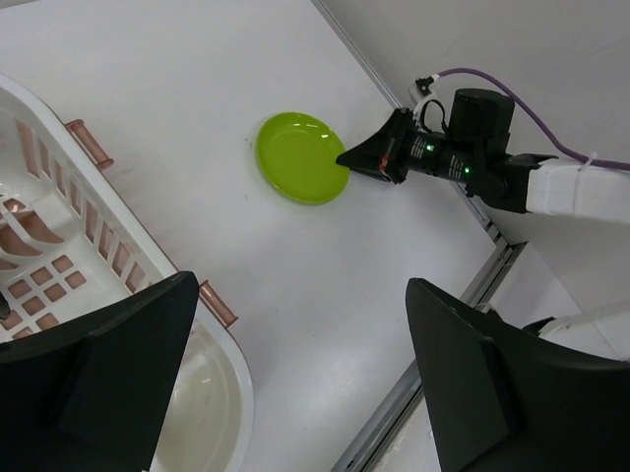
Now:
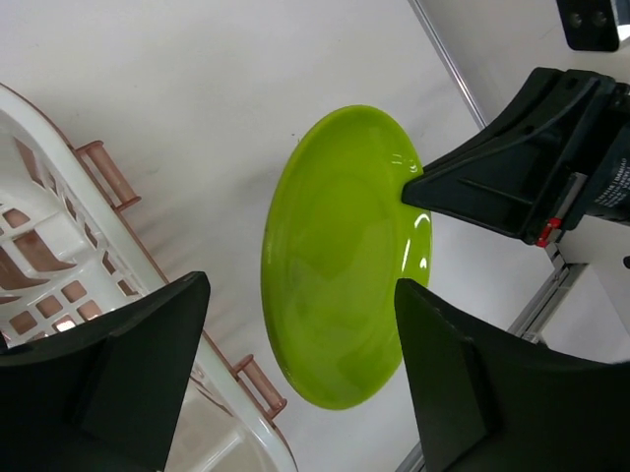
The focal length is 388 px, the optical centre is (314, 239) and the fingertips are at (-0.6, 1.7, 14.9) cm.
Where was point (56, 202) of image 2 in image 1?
[48, 186]
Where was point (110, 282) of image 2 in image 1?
[94, 255]
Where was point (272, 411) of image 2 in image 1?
[226, 324]
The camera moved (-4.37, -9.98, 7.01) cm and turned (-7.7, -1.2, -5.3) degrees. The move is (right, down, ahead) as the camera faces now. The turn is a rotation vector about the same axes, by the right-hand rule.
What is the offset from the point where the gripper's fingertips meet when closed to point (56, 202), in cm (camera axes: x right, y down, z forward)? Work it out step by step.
Match in image 1: (48, 186)
Lens distortion: small
With the camera's turn undone = (48, 186) rotated by (7.7, 1.2, 5.3) degrees = (60, 108)
Parallax in y = 108 - 202 = -94 px
Pixels from centre = 108 - 239 = -131 px
Depth = (focal length * move down - pixels from centre * move ahead) / parallax = (388 * (-9.98) - (-131) * 7.01) / (-94) = (-3872.24 - (-918.31)) / (-94) = -2953.93 / (-94) = 31.4 cm
Right of the camera: about -21.2 cm
Down from the camera: about -3.1 cm
From the fingertips = (right, down, depth) - fingertips = (-21.2, -3.1, 31.4) - (-0.6, 1.7, 14.9) = (-20.6, -4.8, 16.5) cm
Would closing now pinch that exact spot? no
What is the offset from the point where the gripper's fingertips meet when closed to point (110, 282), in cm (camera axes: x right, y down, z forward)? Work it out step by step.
Match in image 1: (94, 255)
Lens distortion: small
With the camera's turn undone = (94, 255) rotated by (7.7, 1.2, 5.3) degrees = (105, 183)
Parallax in y = 183 - 282 = -99 px
Pixels from centre = 183 - 239 = -56 px
Depth = (focal length * move down - pixels from centre * move ahead) / parallax = (388 * (-9.98) - (-56) * 7.01) / (-99) = (-3872.24 - (-392.56)) / (-99) = -3479.68 / (-99) = 35.1 cm
Right of the camera: about -18.6 cm
Down from the camera: about 4.0 cm
From the fingertips = (right, down, depth) - fingertips = (-18.6, 4.0, 35.1) - (-0.6, 1.7, 14.9) = (-18.0, 2.3, 20.2) cm
Would closing now pinch that exact spot? no
